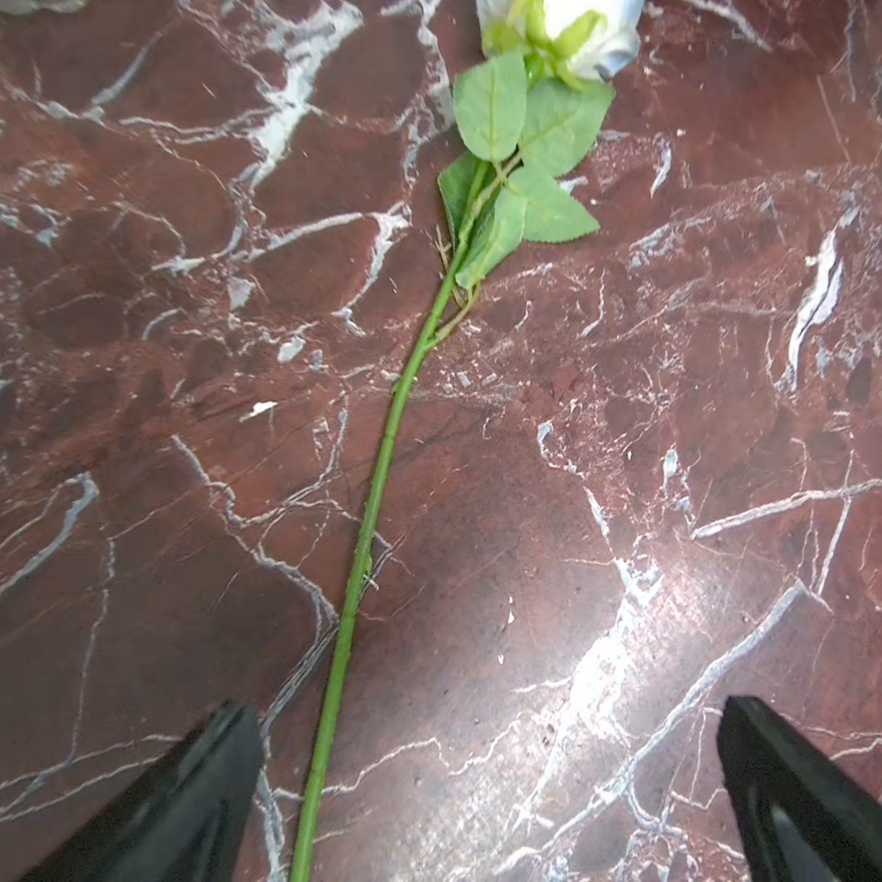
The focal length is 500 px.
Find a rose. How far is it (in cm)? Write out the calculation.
Location: (575, 38)
Edge pixels: (482, 42), (639, 42)
Size in pixels = 639 - 482 = 157 px
Real size ≈ 7.2 cm
Depth = focal length · real size / size in pixels = 500 · 7.2 / 157 = 22.9 cm
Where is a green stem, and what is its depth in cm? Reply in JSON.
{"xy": [478, 197], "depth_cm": 23.2}
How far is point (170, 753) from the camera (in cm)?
7.7
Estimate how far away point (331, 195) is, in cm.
23.0
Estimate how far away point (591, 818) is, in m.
0.197
